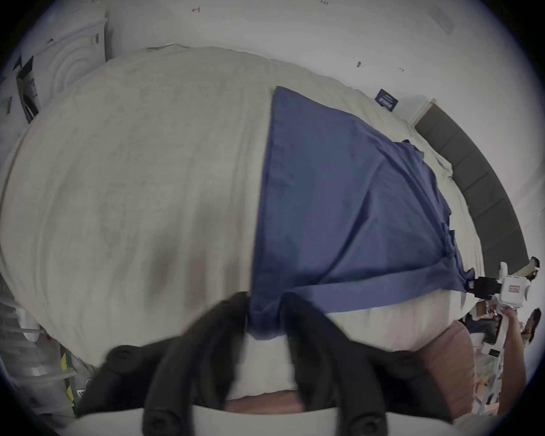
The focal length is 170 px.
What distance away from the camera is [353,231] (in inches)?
8.02

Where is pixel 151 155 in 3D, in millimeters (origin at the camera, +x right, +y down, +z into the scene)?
(-147, -77, 167)

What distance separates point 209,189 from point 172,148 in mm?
83

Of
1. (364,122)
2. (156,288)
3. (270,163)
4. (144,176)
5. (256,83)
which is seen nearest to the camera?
(156,288)

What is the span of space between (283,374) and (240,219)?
0.155m

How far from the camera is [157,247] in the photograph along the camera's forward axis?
0.424 feet

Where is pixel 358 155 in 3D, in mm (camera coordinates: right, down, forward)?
(167, -122, 292)

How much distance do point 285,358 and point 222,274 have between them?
96mm

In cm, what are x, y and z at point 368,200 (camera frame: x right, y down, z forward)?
(14.7, -2.8, 23.7)

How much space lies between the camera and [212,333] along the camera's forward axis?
0.195 ft

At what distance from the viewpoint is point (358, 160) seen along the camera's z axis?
28.3 cm

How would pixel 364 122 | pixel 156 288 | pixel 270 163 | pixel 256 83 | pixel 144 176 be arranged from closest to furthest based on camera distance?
1. pixel 156 288
2. pixel 144 176
3. pixel 270 163
4. pixel 256 83
5. pixel 364 122

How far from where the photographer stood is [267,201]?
0.601 feet

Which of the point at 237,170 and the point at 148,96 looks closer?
the point at 237,170

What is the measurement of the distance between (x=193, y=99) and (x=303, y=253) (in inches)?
12.25

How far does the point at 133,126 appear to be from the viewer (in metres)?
0.178

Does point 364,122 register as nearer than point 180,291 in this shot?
No

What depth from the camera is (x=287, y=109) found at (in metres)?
0.292

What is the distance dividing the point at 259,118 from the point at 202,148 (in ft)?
0.393

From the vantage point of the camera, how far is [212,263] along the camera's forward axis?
13.9 centimetres

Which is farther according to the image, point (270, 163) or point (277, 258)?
point (270, 163)

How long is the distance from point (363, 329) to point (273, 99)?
0.414 metres

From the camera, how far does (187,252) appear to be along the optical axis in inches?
5.36
